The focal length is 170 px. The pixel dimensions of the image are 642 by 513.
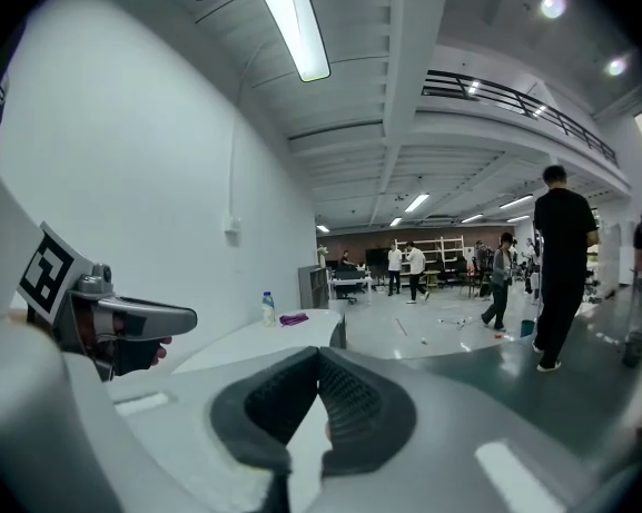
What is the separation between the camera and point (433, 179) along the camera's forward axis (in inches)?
115.02

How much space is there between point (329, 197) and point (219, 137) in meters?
3.222

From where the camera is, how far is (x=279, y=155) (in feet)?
5.163

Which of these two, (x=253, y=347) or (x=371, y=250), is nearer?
(x=253, y=347)

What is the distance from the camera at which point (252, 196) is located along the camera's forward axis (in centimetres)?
109.7

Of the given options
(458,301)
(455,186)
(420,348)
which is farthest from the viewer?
(458,301)

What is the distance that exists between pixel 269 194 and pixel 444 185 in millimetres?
3798

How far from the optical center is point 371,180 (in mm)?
3078

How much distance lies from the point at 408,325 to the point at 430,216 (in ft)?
12.433

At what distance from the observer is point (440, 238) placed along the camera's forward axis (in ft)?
16.192

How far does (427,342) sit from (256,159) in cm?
316.2

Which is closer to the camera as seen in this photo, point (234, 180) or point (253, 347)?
point (253, 347)

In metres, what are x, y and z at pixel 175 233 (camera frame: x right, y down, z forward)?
(-0.583, -0.099, 0.547)

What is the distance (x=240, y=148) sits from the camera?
963 millimetres

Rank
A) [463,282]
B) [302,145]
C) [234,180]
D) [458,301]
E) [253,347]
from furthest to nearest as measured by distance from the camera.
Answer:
[463,282]
[458,301]
[302,145]
[234,180]
[253,347]

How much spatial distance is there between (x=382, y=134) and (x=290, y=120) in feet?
3.314

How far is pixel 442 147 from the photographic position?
1.920m

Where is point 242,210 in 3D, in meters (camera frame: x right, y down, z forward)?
(-0.495, -0.290, 0.986)

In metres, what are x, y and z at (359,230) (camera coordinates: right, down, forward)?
(1.285, -0.850, 5.451)

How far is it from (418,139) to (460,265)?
5.031 meters

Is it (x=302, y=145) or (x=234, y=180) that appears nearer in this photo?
(x=234, y=180)

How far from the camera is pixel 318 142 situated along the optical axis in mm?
1762

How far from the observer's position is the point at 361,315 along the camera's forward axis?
374.8 centimetres
